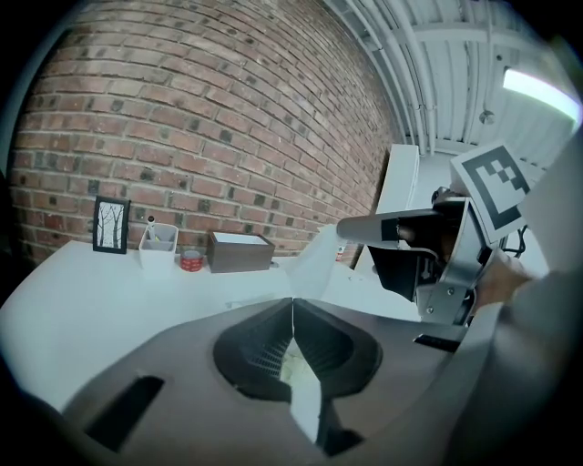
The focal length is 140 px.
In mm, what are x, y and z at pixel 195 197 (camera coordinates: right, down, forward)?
(-299, -106, 369)

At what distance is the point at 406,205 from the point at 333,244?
4.183 ft

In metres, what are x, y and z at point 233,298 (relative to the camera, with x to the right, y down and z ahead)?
(-0.139, 0.162, 0.294)

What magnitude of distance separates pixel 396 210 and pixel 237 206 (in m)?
1.266

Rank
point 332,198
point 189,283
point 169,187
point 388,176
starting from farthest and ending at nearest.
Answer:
point 388,176 → point 332,198 → point 169,187 → point 189,283

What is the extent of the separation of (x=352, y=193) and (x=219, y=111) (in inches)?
35.82

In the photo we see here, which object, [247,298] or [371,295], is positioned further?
[371,295]

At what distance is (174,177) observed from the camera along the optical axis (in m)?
0.312

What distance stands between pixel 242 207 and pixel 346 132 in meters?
0.750

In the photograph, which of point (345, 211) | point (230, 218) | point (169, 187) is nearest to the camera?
point (169, 187)

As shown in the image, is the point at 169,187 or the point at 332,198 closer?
the point at 169,187

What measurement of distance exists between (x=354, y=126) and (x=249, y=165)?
0.777 m

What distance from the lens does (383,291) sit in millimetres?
555

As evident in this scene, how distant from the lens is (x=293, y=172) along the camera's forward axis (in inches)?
22.34

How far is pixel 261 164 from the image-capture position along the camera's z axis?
18.48 inches

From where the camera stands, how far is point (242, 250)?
1.290 ft

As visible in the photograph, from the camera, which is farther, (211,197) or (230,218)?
(230,218)

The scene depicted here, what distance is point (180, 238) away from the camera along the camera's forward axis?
0.373 meters

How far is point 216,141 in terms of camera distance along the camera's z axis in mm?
350

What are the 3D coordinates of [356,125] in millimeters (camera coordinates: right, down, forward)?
(432, -709, 732)

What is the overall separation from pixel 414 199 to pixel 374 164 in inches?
21.01

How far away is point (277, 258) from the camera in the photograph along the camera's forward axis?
60.7cm

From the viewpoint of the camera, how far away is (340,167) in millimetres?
752
